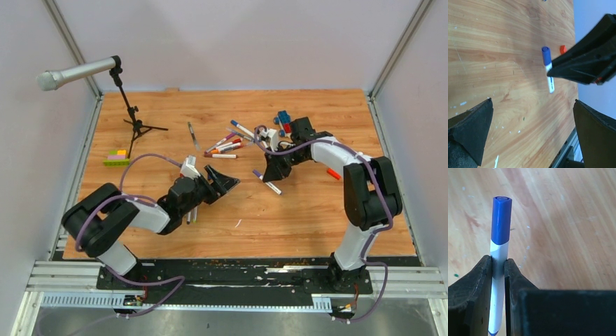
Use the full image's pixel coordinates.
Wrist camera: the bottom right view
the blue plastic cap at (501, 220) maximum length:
32mm
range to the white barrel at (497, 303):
157mm
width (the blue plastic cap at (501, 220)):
12mm
